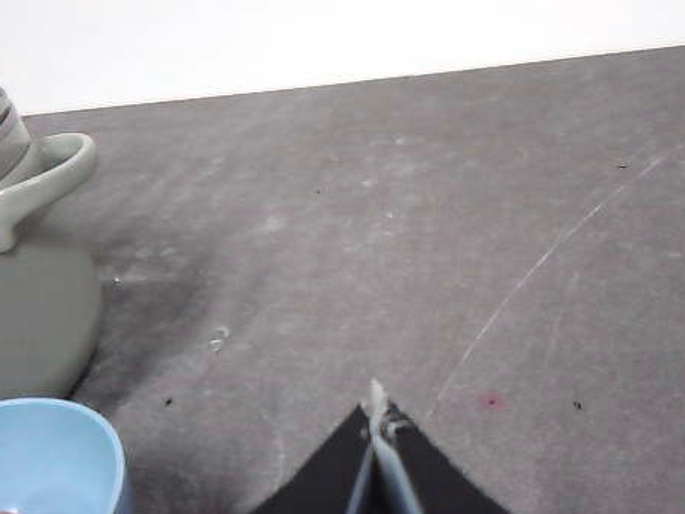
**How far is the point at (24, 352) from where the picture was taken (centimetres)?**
I'd say 30.5 centimetres.

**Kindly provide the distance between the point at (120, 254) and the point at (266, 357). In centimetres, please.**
About 18.7 centimetres apart.

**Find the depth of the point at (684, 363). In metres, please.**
About 0.305 metres.

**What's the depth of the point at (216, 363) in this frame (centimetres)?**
Around 36.8 centimetres.

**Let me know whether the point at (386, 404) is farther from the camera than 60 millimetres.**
Yes

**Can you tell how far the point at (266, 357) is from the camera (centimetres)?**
Somewhere near 36.5 centimetres.

